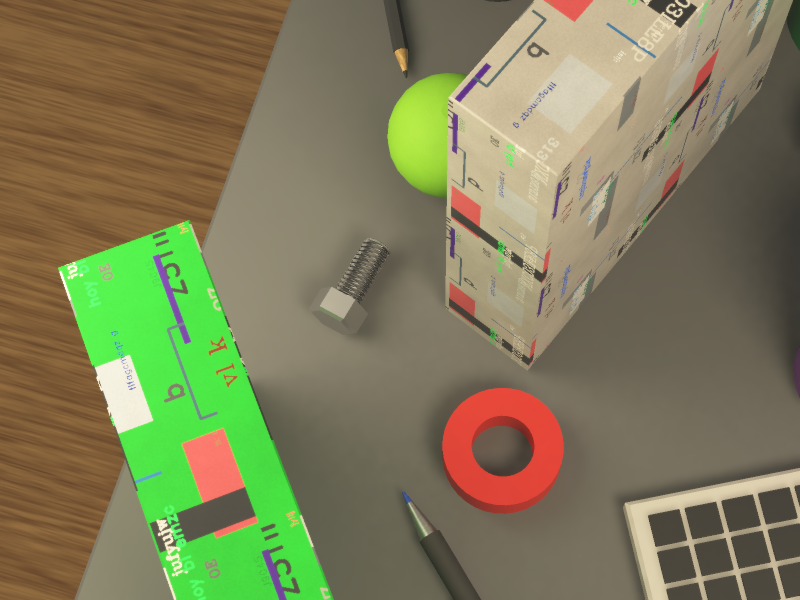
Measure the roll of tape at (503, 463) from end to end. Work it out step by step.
Physical size ≈ 6.4 cm
Edges: (503, 388), (503, 513)
Apparent size = 513 - 388 = 125 px
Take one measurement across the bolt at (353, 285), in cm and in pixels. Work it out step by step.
Physical size ≈ 5.3 cm
Edges: (328, 326), (380, 242)
Apparent size = √((380 - 328)² + (326 - 242)²) = 99 px
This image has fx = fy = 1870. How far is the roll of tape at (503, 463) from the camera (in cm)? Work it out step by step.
Distance from the camera = focal length × physical size / apparent size = 1870 × 6.4 / 125 = 95.7 cm
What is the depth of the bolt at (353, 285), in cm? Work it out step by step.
Distance from the camera = focal length × physical size / apparent size = 1870 × 5.3 / 99 = 100.1 cm
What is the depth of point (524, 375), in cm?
98.3
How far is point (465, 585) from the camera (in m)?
0.935
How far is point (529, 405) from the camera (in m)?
0.958
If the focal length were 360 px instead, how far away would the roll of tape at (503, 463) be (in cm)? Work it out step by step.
Distance from the camera = focal length × physical size / apparent size = 360 × 6.4 / 125 = 18.4 cm
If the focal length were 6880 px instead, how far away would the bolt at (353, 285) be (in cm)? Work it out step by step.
Distance from the camera = focal length × physical size / apparent size = 6880 × 5.3 / 99 = 368.3 cm
